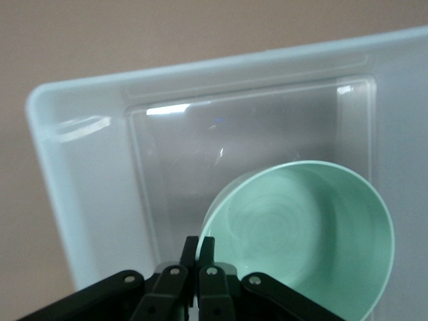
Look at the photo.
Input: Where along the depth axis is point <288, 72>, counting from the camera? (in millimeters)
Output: About 184 mm
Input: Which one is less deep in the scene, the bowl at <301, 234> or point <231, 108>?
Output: The bowl at <301, 234>
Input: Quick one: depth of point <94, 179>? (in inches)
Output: About 9.5 in
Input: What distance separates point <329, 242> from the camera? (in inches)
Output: About 7.3 in
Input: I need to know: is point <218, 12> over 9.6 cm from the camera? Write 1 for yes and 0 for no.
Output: 1
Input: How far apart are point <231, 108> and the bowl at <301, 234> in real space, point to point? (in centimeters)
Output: About 11.8 cm
